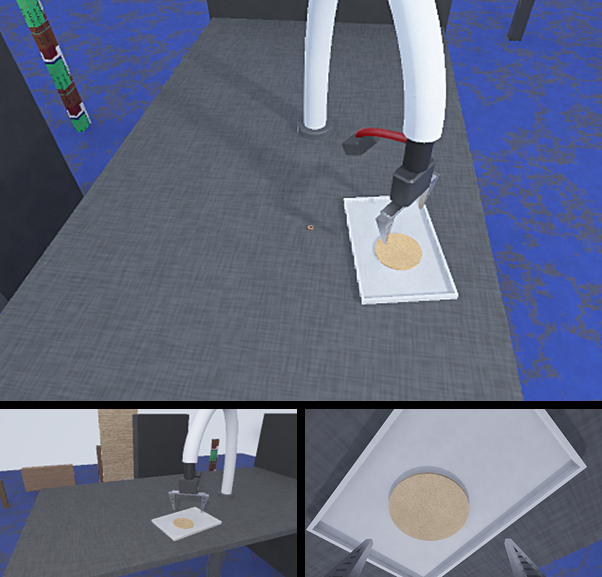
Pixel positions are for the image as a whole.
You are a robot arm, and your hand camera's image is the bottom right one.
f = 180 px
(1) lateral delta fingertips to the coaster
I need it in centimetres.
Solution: Roughly 1.4 cm left.
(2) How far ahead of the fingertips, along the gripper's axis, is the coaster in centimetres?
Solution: Approx. 5.5 cm.
